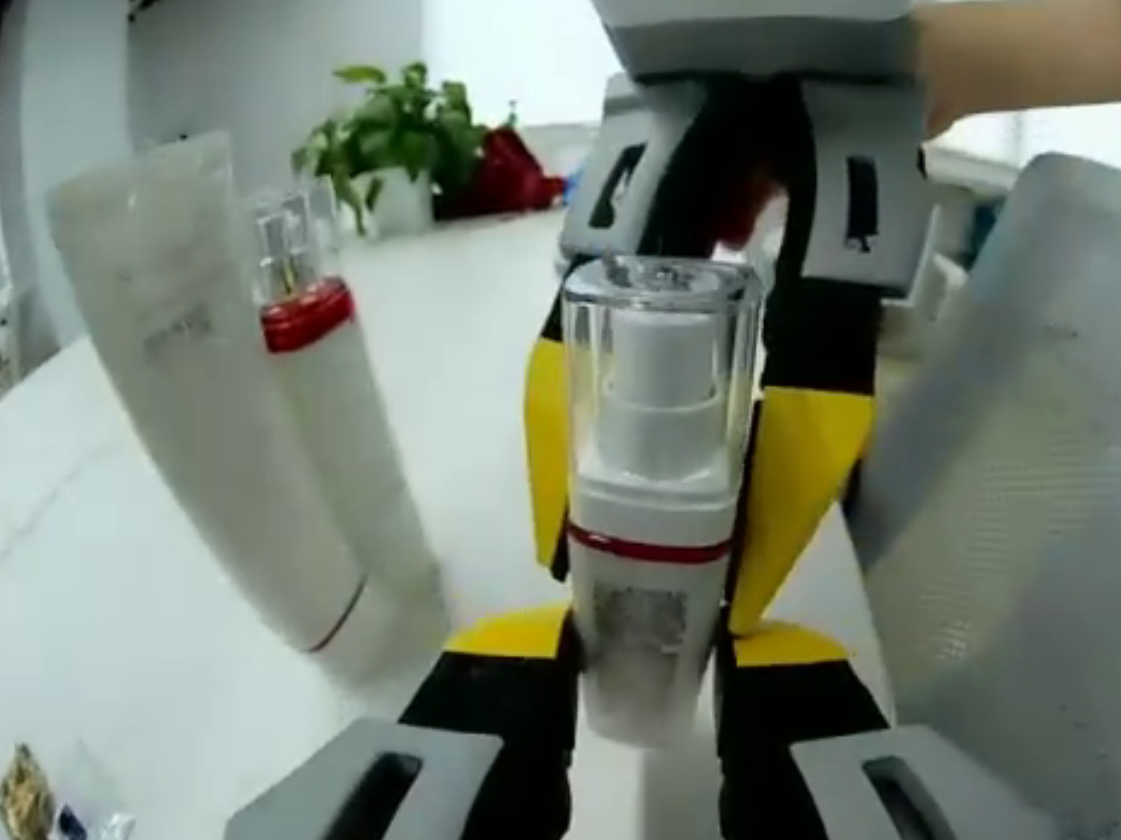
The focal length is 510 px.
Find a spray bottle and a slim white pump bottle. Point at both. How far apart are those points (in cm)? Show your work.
Spray bottle: pixel (643, 532), depth: about 8.0 cm
Slim white pump bottle: pixel (344, 435), depth: about 15.3 cm
Gap across the image: about 9.9 cm
Depth gap = 15.3 - 8.0 = 7.3 cm
Straight-line distance = sqrt(gap across the image^2 + depth gap^2) = sqrt(9.9^2 + 7.3^2) = 12.3 cm
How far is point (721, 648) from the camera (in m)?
0.094
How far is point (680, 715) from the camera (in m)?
0.101
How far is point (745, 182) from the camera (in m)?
0.138
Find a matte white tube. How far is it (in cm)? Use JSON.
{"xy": [211, 411], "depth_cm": 9.8}
